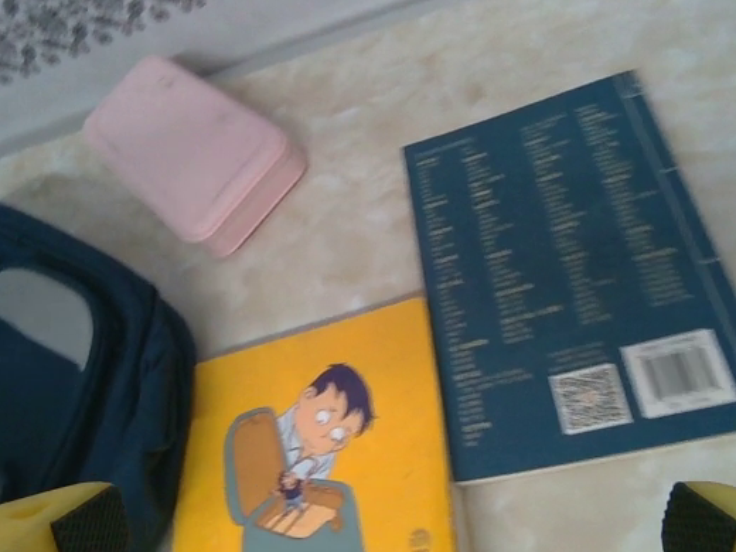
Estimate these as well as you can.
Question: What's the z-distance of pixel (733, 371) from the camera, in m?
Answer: approximately 0.200 meters

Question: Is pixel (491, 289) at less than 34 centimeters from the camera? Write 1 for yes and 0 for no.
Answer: 1

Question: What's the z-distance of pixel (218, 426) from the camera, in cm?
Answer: approximately 28.2 centimeters

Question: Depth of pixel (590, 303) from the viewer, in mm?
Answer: approximately 233 millimeters

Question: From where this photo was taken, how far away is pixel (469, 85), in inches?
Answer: approximately 13.2 inches

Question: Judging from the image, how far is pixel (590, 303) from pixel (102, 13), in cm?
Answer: approximately 43.0 centimeters

